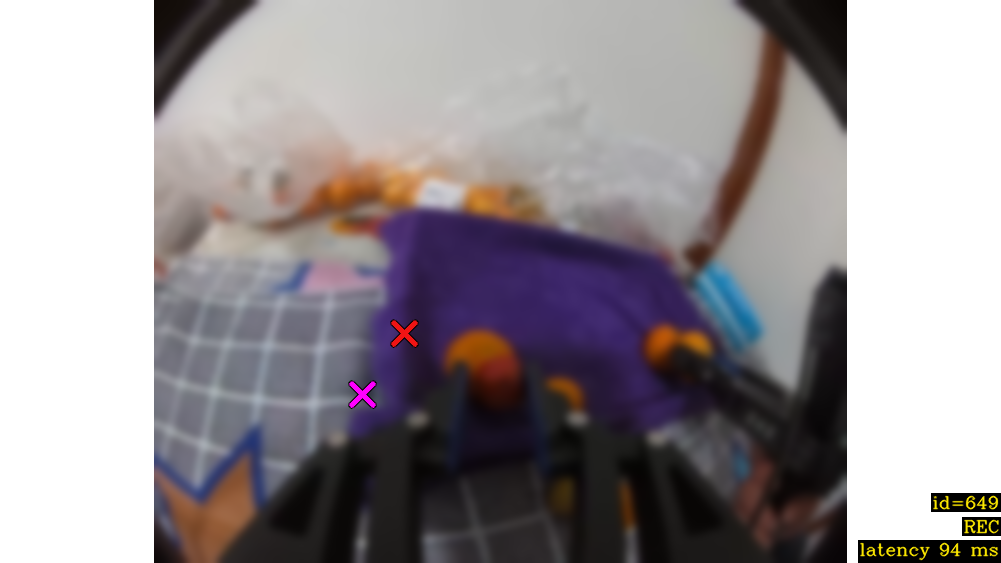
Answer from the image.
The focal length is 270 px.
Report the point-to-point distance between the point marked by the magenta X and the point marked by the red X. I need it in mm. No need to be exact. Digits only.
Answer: 45
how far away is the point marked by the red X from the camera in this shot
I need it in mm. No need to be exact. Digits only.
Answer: 134
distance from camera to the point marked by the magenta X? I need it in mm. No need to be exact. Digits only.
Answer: 129
